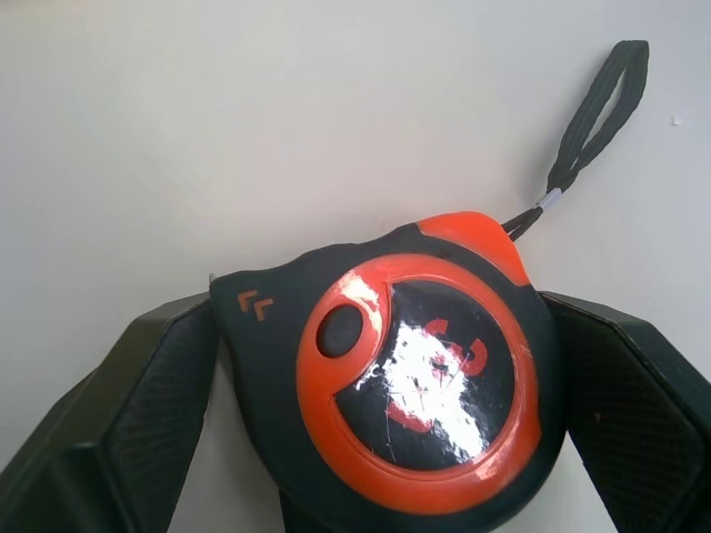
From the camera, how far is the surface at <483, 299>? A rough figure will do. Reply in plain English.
8 centimeters or so.

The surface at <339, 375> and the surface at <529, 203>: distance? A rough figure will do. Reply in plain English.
They're about 7 centimeters apart.

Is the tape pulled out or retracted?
Retracted

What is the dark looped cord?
A wrist strap

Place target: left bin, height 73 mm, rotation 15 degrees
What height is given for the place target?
The place target's height is 73 mm.

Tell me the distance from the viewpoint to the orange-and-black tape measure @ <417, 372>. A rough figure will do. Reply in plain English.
Roughly 8 centimeters from the viewpoint.

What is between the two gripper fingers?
It is an orange and black tape measure.

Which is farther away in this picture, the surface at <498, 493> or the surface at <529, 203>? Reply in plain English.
The surface at <529, 203> is the farther one.

